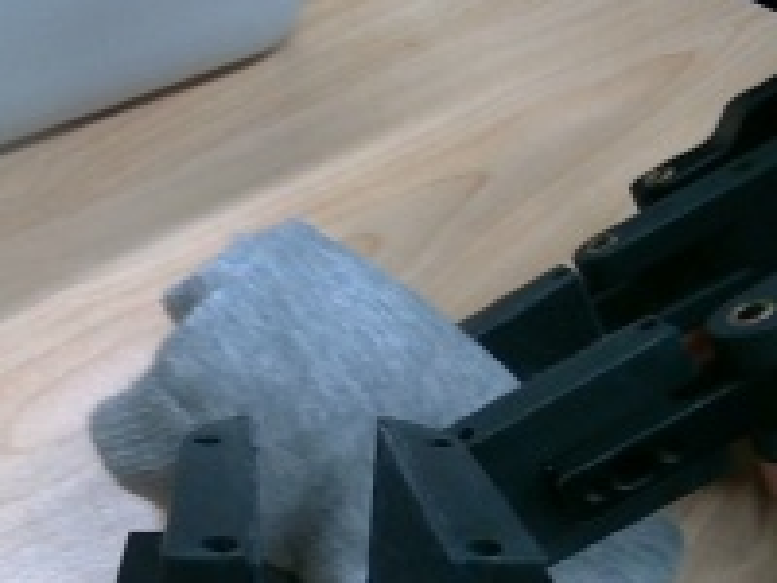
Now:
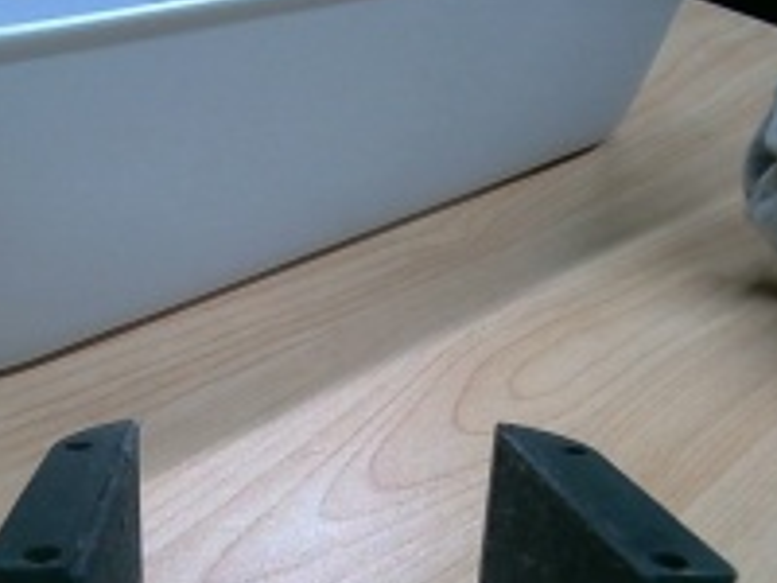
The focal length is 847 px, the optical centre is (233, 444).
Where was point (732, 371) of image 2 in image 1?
hidden
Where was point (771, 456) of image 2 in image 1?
hidden
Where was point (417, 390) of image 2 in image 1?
out of view
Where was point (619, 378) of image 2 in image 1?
hidden
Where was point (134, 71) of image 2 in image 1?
out of view
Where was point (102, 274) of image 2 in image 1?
out of view
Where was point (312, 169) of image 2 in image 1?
out of view
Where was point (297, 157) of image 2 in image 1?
out of view
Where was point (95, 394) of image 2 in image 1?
out of view
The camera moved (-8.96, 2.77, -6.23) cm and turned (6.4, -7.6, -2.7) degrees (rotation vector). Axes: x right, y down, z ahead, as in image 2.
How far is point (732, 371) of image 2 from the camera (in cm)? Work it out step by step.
Match in image 1: hidden, so can't triangulate
Depth ≈ 22.5 cm
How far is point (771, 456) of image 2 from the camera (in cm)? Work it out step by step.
Match in image 1: hidden, so can't triangulate
Depth ≈ 20.2 cm
